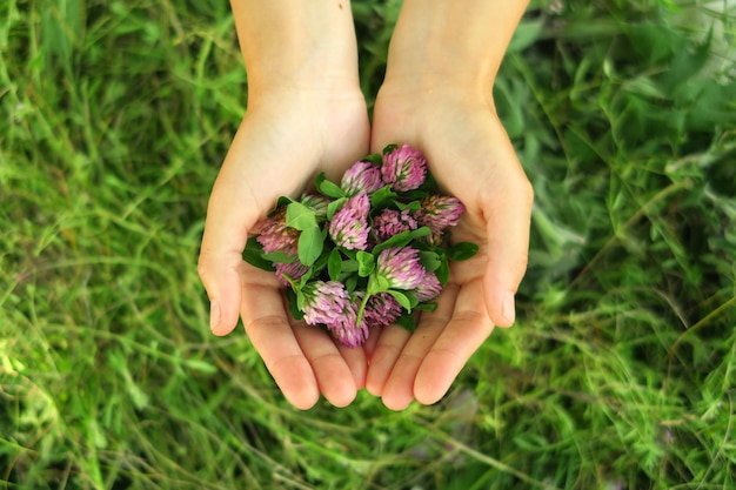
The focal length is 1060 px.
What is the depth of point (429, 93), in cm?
61.1
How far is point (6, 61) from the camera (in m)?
0.757
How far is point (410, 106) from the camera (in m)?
0.617
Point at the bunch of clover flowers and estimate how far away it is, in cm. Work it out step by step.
Location: (363, 246)
Edge pixels: (283, 283), (457, 201)
Size in the image = √((457 − 283)² + (283 − 201)²) = 192 px
Actual size ≈ 10.5 cm
Distance from the camera = focal length × actual size / size in the image = 1060 × 10.5 / 192 = 58.0 cm
